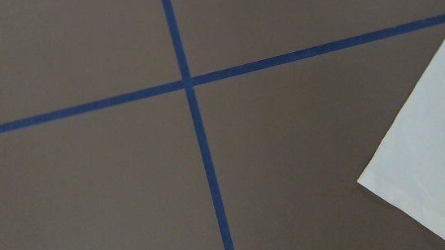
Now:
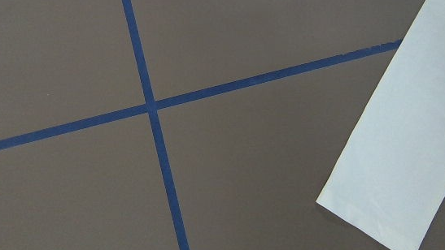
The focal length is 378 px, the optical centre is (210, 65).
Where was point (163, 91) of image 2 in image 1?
[199, 67]
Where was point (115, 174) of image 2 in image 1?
[153, 149]
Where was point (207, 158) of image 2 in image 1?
[246, 135]
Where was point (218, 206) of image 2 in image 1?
[256, 184]
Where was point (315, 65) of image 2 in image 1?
[362, 39]
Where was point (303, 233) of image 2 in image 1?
[343, 212]
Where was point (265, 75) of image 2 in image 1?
[308, 50]
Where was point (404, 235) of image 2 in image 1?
out of view
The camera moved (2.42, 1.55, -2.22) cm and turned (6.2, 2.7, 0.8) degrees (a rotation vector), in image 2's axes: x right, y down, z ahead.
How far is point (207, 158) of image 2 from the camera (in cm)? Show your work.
In image 1: (246, 135)
Lens distortion: small
With the camera's turn undone = (246, 135) rotated by (-6.2, -2.7, -0.8) degrees = (230, 178)
Shift in x = 230 − 207 = 23 px
Pixels from centre = 230 − 210 = 20 px
Depth = (focal length × move right − pixels from centre × move ahead) ÷ shift = (378 × 2.42 − 20 × (-2.22)) ÷ 23 = (914.76 − (-44.4)) ÷ 23 = 959.16 ÷ 23 = 41.7 cm
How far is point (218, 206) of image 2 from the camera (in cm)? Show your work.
In image 1: (256, 184)
Lens distortion: small
With the camera's turn undone = (256, 184) rotated by (-6.2, -2.7, -0.8) degrees = (242, 229)
Shift in x = 242 − 218 = 24 px
Pixels from centre = 242 − 210 = 32 px
Depth = (focal length × move right − pixels from centre × move ahead) ÷ shift = (378 × 2.42 − 32 × (-2.22)) ÷ 24 = (914.76 − (-71.04)) ÷ 24 = 985.8 ÷ 24 = 41.1 cm
